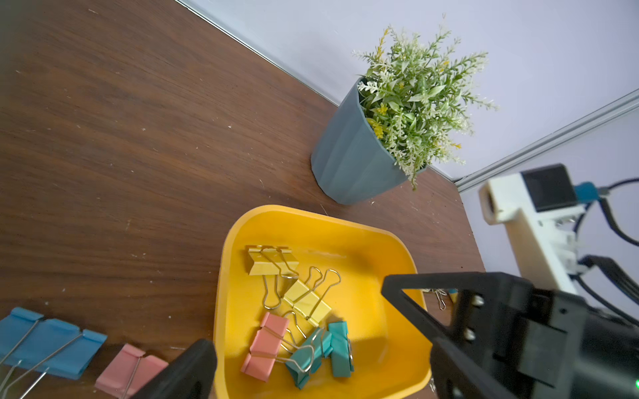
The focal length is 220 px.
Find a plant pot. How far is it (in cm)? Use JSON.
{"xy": [356, 171], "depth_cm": 28.1}
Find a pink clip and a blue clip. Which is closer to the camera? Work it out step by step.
Pink clip: at (265, 348), depth ≈ 20.3 cm
Blue clip: at (340, 342), depth ≈ 24.7 cm
Depths: 20.3 < 24.7
Closer: pink clip
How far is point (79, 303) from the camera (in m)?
0.16
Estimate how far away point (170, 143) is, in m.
0.24
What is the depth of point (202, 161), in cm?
25.0
